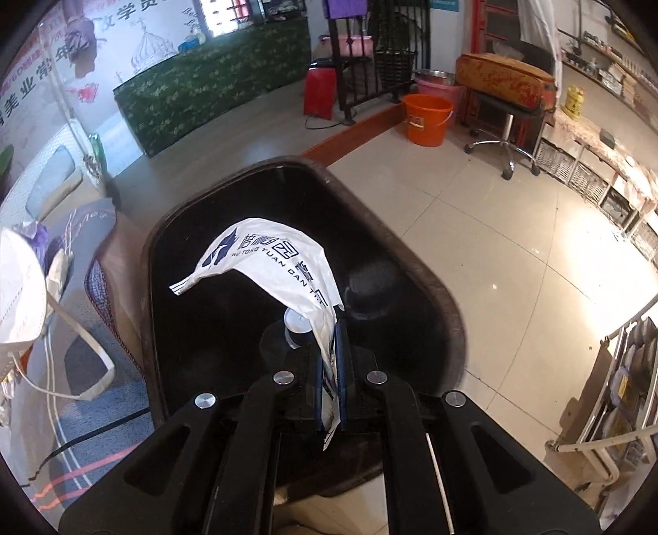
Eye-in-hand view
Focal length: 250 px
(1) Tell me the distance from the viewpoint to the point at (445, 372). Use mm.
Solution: The point at (445, 372) sits about 114 millimeters away.
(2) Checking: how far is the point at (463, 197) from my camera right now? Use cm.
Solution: About 99.9 centimeters.
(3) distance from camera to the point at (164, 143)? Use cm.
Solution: It's 154.4 centimeters away.
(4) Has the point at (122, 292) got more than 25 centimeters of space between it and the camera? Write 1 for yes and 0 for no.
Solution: 0
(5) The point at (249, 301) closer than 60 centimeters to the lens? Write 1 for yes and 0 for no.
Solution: 1
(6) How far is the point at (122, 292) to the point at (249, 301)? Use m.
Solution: The distance is about 0.240 meters.
